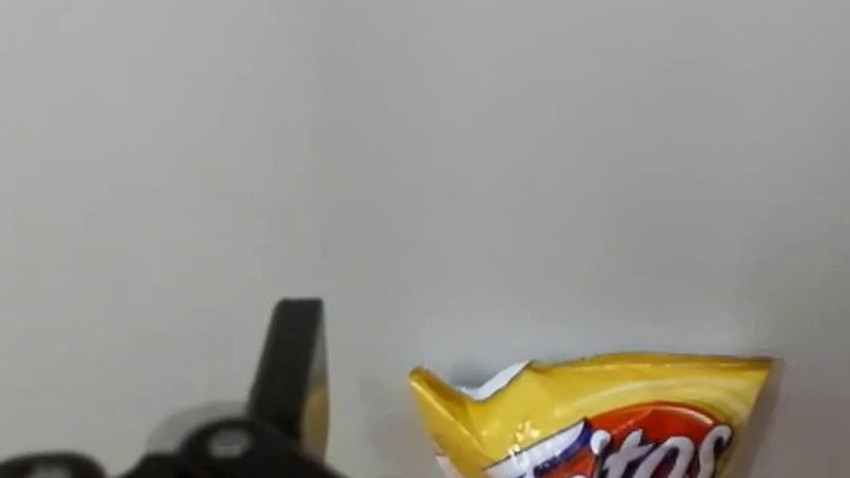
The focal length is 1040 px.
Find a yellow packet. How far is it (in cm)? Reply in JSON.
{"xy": [591, 446], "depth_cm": 33.3}
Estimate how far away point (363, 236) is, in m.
0.340
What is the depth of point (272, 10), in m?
0.314
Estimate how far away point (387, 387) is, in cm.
36.0
